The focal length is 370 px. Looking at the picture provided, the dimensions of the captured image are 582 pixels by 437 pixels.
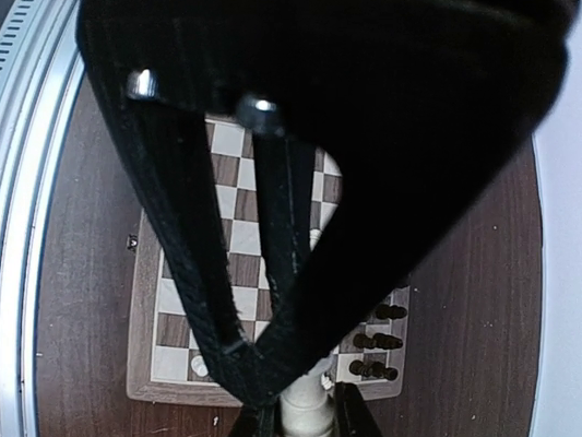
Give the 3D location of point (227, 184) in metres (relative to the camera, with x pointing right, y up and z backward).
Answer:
(-0.060, 0.032, -0.346)

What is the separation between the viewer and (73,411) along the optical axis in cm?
28.3

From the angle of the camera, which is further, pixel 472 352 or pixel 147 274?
pixel 472 352

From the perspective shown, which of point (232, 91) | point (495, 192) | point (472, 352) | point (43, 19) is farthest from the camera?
point (495, 192)

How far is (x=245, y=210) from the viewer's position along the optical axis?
0.347 meters

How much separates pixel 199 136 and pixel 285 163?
0.030 m

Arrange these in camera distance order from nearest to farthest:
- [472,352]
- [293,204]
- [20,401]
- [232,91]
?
1. [232,91]
2. [293,204]
3. [20,401]
4. [472,352]

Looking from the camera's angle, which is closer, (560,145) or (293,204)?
(293,204)

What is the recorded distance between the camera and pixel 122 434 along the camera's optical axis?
0.968 feet

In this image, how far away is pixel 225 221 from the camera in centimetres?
34.0

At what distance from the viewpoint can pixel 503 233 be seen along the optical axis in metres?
0.499

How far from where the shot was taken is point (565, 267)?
1.665ft

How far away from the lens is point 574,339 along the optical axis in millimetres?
465

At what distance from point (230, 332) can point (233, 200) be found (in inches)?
10.98

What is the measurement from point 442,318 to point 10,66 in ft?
1.957

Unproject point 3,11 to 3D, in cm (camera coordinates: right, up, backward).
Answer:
(-34.7, 24.2, -30.1)

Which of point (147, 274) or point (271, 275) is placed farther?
point (147, 274)

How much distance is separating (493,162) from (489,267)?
0.530 m

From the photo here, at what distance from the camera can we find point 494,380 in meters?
0.453

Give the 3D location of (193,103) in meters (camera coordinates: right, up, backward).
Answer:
(-0.012, 0.014, -0.042)

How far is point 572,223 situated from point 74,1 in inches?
31.58

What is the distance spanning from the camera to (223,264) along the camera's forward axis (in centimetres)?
6.9

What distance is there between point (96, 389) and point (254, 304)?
7.03 inches
